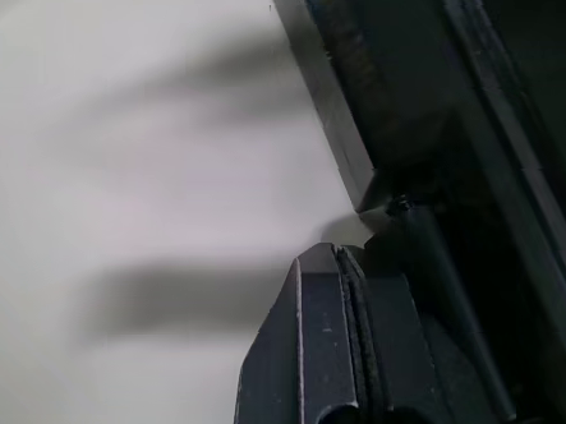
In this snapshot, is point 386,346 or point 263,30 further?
point 263,30

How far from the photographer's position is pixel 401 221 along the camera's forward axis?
80 millimetres

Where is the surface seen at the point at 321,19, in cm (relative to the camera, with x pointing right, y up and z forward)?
(0.6, 3.0, 7.9)

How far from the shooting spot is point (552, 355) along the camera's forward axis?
0.069 metres

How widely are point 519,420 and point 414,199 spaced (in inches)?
1.38

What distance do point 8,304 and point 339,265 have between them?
6.6 cm

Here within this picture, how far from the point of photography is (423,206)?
79 millimetres

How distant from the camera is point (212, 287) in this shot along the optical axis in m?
0.099

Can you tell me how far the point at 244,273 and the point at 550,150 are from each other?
0.188 feet

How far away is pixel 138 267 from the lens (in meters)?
0.100

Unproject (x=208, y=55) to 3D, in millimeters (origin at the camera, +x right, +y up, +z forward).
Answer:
(-16, 34, 110)

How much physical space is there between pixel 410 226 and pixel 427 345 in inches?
0.76

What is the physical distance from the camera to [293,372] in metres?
0.063

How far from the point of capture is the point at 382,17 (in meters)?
0.078

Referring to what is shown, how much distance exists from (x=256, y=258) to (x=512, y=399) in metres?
0.051

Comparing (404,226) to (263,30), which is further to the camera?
(263,30)

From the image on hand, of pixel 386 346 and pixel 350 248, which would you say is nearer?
pixel 386 346

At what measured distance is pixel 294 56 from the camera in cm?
10.7

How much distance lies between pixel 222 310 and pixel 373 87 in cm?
5.1

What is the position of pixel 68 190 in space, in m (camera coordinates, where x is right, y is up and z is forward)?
(-0.044, 0.004, 0.103)

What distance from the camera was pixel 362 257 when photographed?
86 millimetres
